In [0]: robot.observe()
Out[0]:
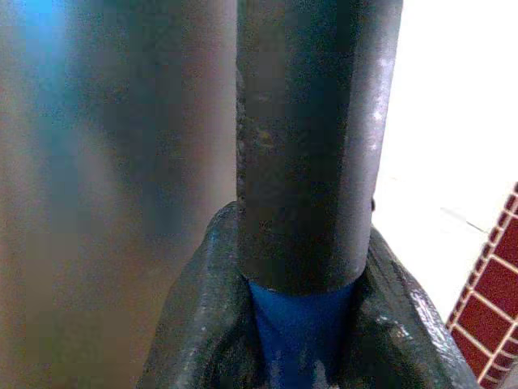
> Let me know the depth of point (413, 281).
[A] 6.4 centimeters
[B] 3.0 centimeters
[A] 6.4 centimeters
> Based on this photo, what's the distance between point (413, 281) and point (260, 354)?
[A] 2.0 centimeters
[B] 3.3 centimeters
[B] 3.3 centimeters
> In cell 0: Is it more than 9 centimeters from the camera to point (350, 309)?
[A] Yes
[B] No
[B] No
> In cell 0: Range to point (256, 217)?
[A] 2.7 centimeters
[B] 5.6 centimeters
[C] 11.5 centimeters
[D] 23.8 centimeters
[B] 5.6 centimeters
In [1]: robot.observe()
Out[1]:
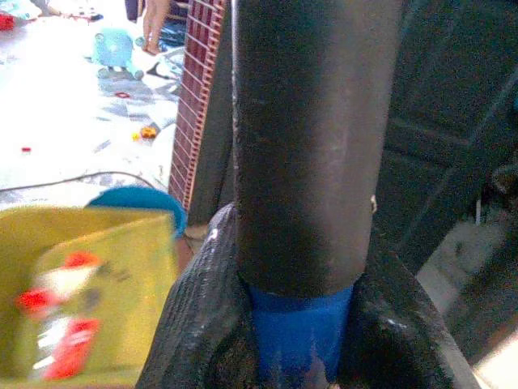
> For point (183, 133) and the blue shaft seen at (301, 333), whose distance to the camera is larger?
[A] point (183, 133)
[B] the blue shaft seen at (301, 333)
[A] point (183, 133)
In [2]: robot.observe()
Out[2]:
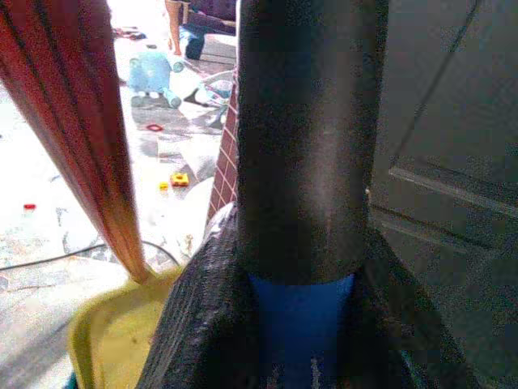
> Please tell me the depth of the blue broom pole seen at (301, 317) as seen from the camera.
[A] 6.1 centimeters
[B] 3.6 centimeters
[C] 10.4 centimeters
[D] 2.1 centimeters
[A] 6.1 centimeters
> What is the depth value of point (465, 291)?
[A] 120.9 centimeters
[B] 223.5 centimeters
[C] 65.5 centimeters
[C] 65.5 centimeters
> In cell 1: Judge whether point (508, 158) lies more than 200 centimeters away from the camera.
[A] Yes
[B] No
[B] No
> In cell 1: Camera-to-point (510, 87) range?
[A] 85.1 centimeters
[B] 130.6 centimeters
[A] 85.1 centimeters
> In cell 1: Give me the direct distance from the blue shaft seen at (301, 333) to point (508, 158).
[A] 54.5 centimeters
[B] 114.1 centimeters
[B] 114.1 centimeters
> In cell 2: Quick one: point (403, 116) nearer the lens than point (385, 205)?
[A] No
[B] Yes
[B] Yes
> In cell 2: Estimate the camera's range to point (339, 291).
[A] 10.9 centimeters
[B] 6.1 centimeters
[B] 6.1 centimeters
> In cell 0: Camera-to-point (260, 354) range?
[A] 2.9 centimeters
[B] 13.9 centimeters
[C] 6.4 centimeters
[C] 6.4 centimeters
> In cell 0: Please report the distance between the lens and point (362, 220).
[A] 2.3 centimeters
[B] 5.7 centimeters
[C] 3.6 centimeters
[B] 5.7 centimeters
